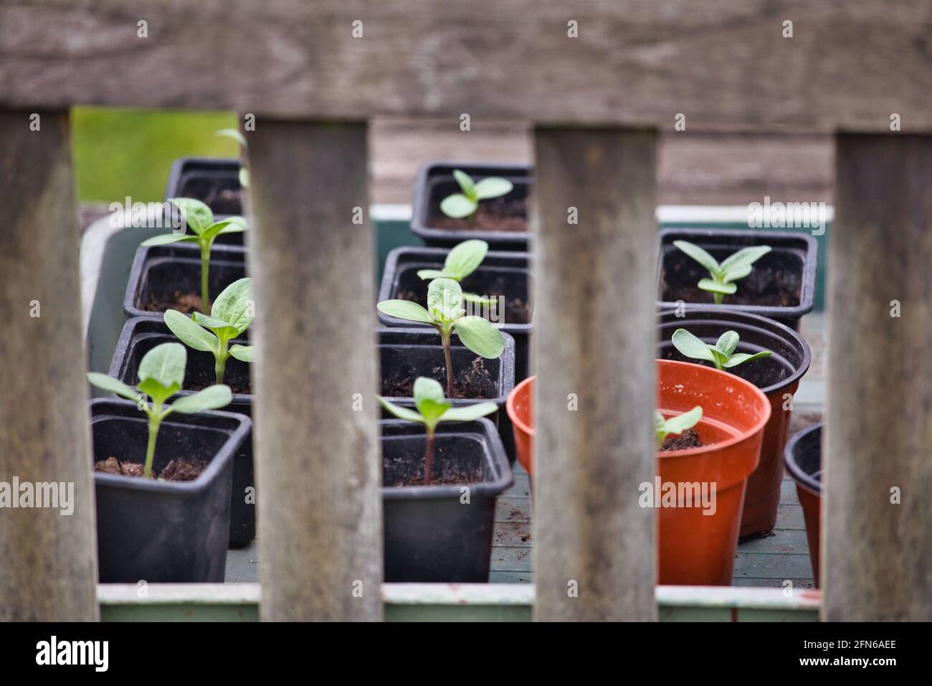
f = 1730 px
lens-to-pair of cotyledon leaves seen at column 166, row 382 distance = 94 centimeters
the spot at column 474, row 85 vs the terracotta plastic pot seen at column 764, row 379 nearer camera = the spot at column 474, row 85
the black plastic plant pot seen at column 195, row 381 z-depth = 113 centimeters
the spot at column 733, row 73 z distance from camera = 78 centimeters
the spot at column 51, row 425 depth from viewpoint = 84 centimeters
the spot at column 867, row 104 depth estimate = 79 centimeters
